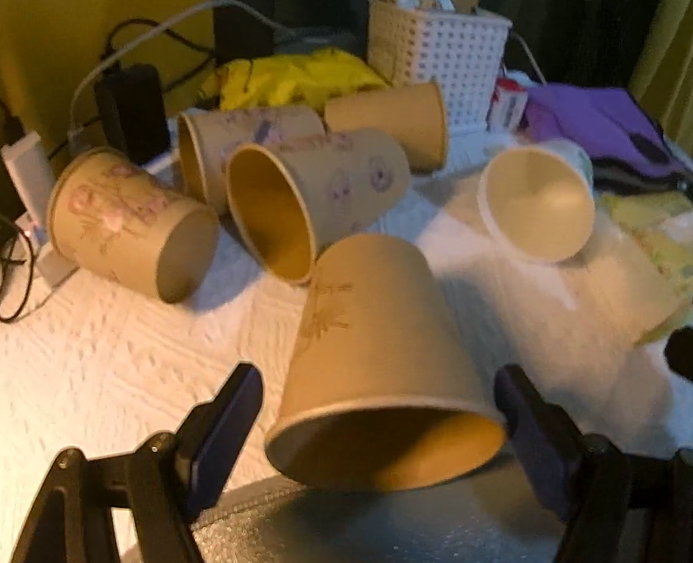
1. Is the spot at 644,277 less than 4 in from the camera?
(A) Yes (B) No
(B)
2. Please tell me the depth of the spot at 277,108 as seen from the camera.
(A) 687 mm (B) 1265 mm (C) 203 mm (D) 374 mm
(C)
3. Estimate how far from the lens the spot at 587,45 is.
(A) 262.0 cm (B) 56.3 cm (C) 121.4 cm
(B)
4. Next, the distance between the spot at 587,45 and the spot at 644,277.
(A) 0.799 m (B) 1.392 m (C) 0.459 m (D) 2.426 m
(A)
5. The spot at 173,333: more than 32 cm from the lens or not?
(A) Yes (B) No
(B)
